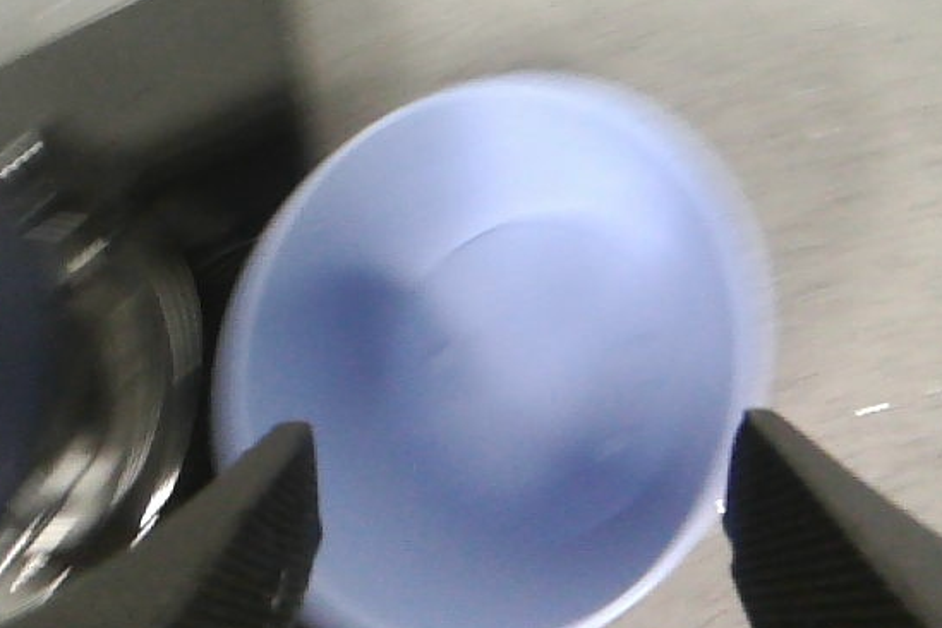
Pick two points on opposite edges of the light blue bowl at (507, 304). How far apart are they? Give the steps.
Actual size ≈ 15.2 cm
Edges: (372, 126), (628, 606)
Size in the image = √((628 - 372)² + (606 - 126)²) = 544 px
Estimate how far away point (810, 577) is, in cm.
9.0
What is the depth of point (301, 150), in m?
0.34
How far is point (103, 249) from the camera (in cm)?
34.5
